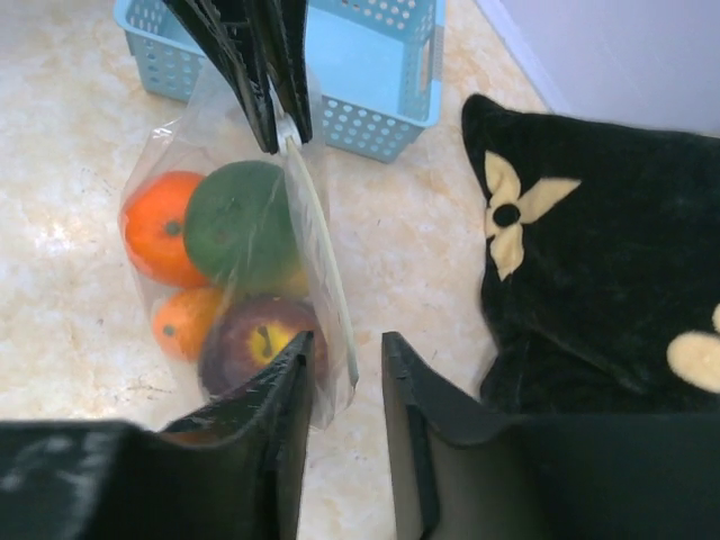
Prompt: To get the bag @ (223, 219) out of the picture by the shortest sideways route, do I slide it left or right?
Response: Left

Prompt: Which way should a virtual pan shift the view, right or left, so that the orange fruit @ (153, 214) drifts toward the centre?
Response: Left

